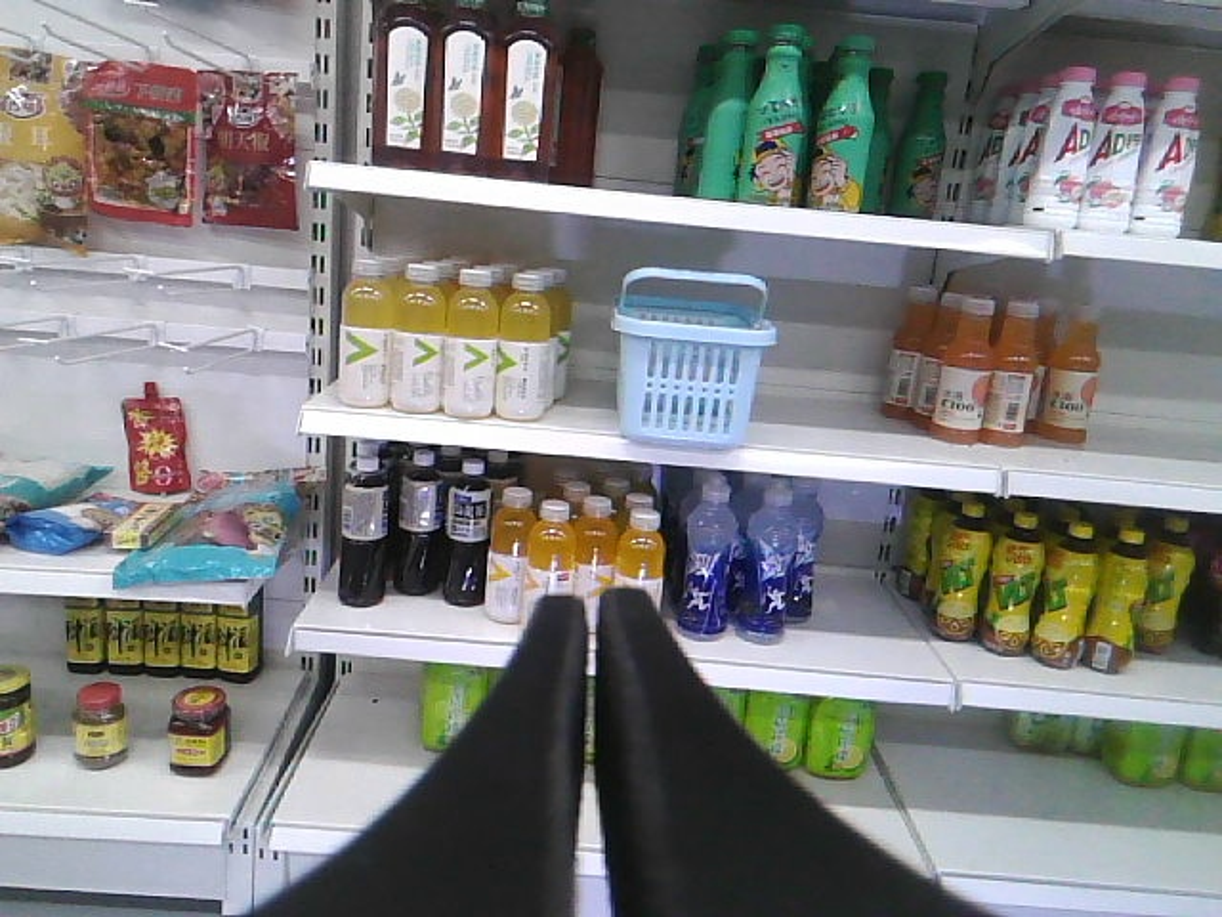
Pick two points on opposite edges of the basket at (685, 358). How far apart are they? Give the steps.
Physical size ≈ 16.8 cm
Edge pixels: (618, 353), (761, 364)
Apparent size = sqrt((761 - 618)^2 + (364 - 353)^2) = 143 px
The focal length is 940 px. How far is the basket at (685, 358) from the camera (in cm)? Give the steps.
Distance from the camera = focal length * physical size / apparent size = 940 * 16.8 / 143 = 110.4 cm
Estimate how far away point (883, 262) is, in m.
1.464
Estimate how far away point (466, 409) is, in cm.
115.4
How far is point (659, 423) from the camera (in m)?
1.129
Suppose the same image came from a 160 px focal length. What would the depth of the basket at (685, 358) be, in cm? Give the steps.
Distance from the camera = focal length * physical size / apparent size = 160 * 16.8 / 143 = 18.8 cm
